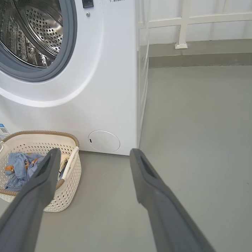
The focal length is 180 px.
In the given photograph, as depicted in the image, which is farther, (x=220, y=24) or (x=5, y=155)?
(x=220, y=24)

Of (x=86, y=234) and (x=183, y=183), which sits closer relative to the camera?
(x=86, y=234)

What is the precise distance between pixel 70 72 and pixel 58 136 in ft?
0.686

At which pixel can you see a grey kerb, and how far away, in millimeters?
(218, 59), 1051 millimeters

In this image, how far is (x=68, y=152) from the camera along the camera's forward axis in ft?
1.776

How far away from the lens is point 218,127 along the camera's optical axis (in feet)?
2.276

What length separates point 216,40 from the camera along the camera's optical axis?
1179 millimetres

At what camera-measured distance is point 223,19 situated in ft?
3.334

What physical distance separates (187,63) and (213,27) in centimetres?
28.6

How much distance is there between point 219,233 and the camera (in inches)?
16.96

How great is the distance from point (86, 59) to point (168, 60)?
0.793m

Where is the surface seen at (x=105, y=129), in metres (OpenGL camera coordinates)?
(-0.059, -0.008, -0.516)

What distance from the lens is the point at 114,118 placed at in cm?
48.3

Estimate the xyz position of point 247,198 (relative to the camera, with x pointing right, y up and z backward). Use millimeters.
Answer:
(294, -178, -490)

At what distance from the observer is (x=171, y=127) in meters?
0.706

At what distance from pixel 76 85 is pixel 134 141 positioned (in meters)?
0.230

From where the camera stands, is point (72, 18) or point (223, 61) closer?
point (72, 18)

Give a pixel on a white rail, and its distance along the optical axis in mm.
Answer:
(235, 17), 1005 mm

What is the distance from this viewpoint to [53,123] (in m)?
0.536
